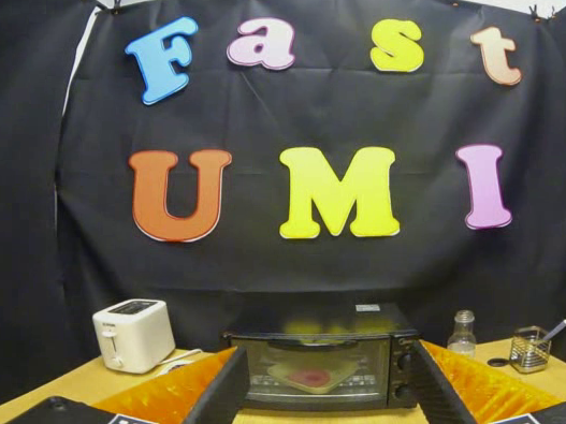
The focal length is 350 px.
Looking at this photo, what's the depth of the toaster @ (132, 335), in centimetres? 63.2 centimetres.
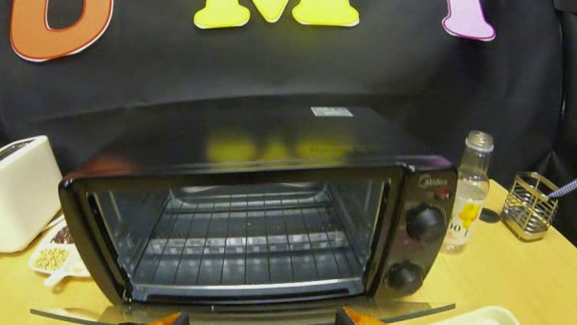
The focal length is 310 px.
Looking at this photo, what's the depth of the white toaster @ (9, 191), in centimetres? 31.6 centimetres.
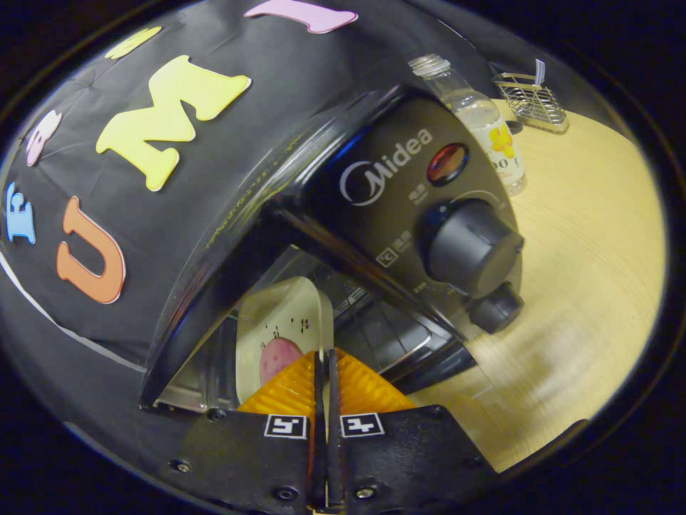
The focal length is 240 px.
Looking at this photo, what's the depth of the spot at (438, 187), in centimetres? 6.4 centimetres.
